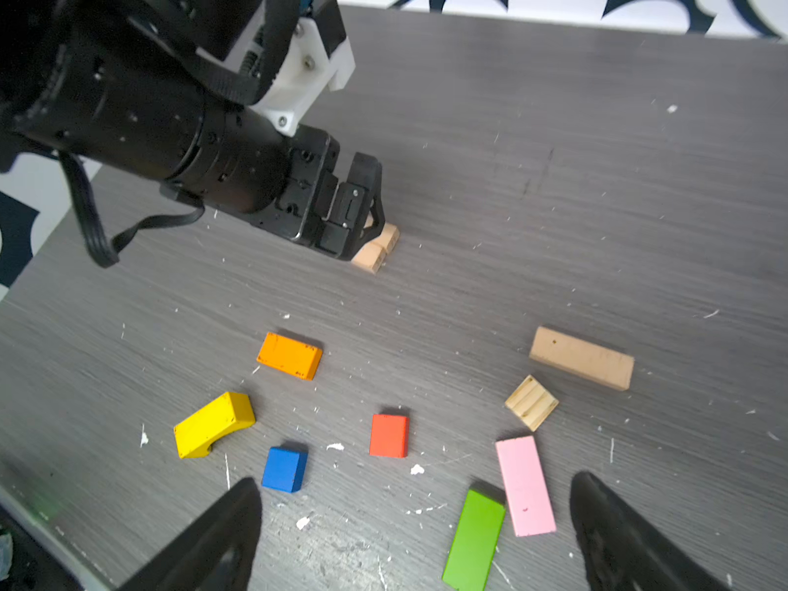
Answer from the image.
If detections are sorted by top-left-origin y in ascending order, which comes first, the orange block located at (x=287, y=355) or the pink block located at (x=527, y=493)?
the orange block
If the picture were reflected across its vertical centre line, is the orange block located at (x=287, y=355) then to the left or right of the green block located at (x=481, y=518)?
right
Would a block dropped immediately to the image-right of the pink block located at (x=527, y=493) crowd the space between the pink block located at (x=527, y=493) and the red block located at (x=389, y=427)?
no
